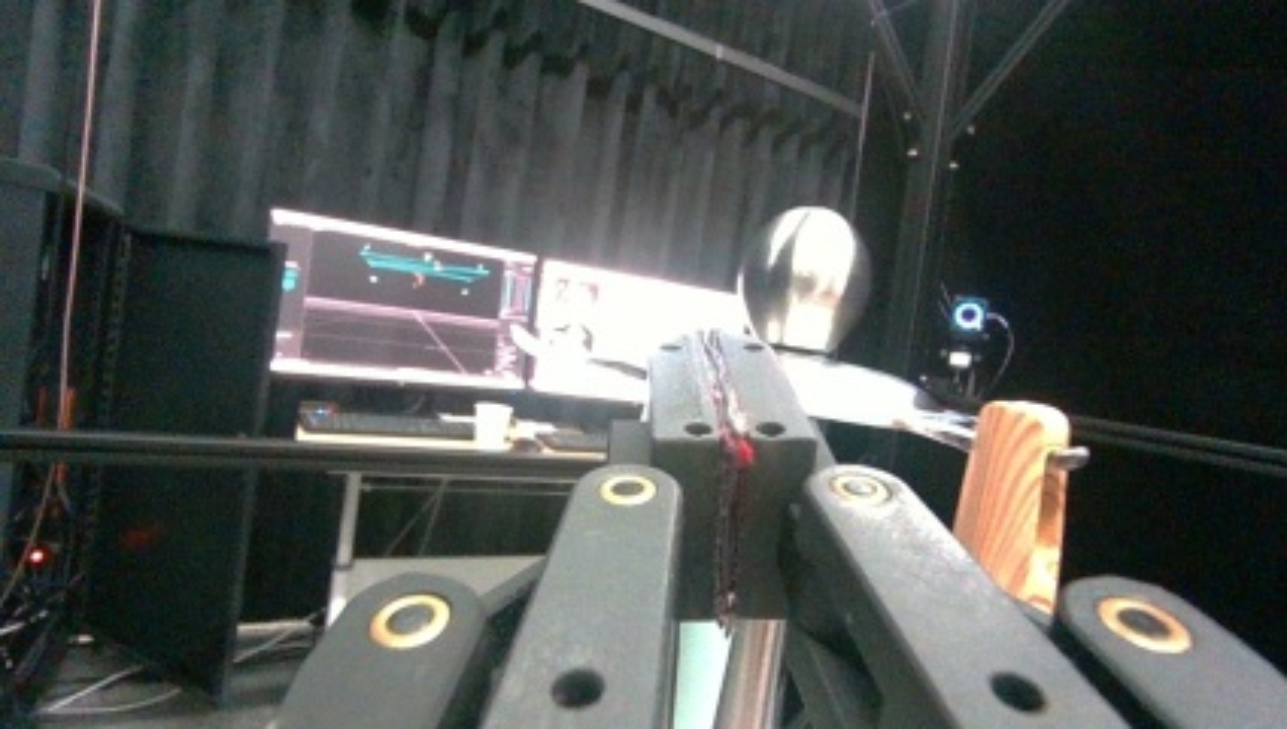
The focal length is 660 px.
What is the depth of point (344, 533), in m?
1.473
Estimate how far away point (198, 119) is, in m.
1.593
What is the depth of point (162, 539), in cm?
148.0
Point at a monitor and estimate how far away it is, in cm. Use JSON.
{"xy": [405, 302], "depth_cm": 147.1}
